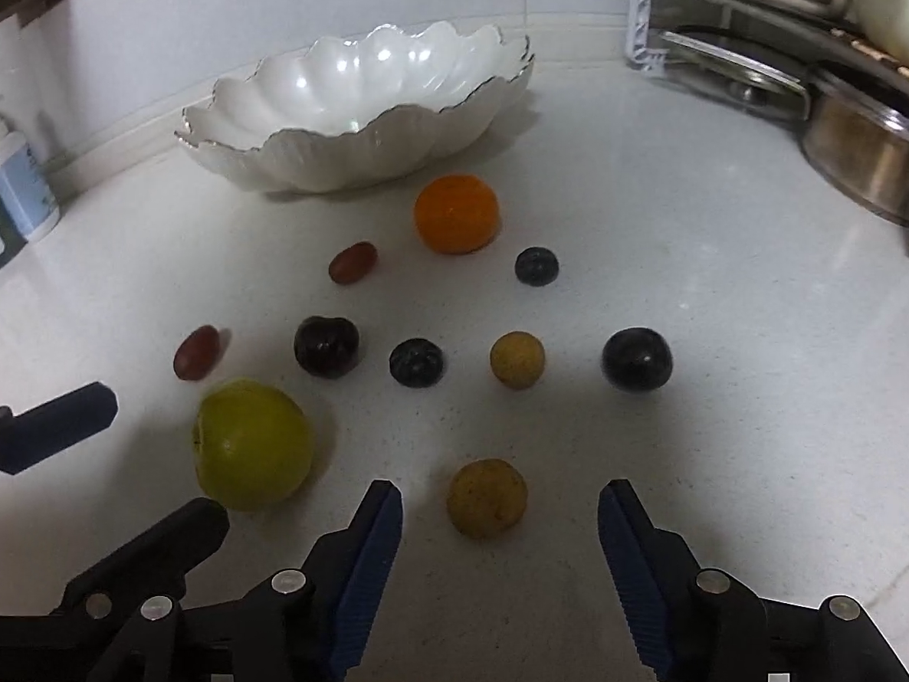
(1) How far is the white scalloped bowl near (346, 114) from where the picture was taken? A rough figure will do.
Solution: 38 cm
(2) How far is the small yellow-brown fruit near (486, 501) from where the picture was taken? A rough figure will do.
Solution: 15 cm
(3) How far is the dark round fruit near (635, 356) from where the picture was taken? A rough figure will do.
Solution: 18 cm
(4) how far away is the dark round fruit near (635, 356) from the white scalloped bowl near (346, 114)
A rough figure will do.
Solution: 36 cm
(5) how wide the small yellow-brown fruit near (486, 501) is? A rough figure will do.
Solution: 3 cm
